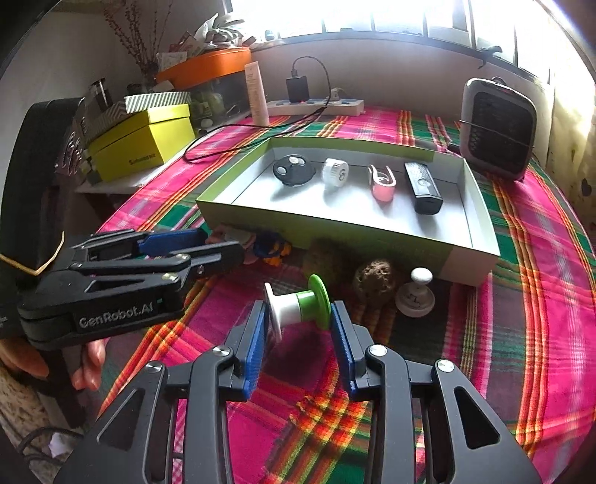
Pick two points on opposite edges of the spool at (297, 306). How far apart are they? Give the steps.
True size ≈ 3.0 cm
Edges: (269, 312), (329, 301)
Size in the image = √((329 - 269)² + (312 - 301)²) = 61 px
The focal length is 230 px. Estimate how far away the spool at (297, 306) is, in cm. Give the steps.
Depth = focal length × true size / size in the image = 230 × 3.0 / 61 = 11.3 cm
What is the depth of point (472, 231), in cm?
15.7
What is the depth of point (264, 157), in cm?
27.0
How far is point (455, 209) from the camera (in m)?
0.184
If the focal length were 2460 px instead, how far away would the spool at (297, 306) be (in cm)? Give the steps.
Depth = focal length × true size / size in the image = 2460 × 3.0 / 61 = 121.0 cm
